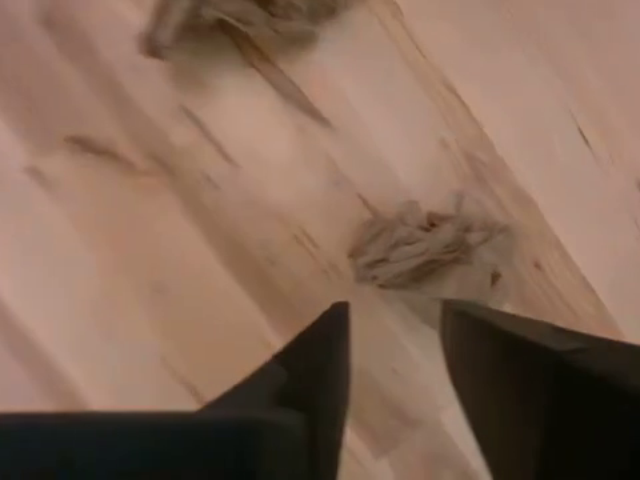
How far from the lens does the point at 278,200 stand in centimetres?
19.9

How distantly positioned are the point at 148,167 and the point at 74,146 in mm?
34

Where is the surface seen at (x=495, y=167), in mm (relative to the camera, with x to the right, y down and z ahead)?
(83, -34, 198)

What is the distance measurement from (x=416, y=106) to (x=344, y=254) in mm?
76

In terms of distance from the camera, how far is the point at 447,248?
19.7cm

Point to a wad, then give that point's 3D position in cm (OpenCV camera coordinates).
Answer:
(422, 243), at (4.7, 0.2, 19.7)

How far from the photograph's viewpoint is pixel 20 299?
20.1 cm

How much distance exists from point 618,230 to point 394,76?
0.131 m

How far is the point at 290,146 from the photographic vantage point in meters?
0.198

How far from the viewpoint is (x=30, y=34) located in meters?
0.197

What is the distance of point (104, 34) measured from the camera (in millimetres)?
197

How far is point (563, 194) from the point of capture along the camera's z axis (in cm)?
19.8

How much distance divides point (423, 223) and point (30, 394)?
194mm

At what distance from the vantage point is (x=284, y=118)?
19.8cm

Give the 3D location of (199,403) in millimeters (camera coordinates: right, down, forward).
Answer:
(-55, 75, 201)
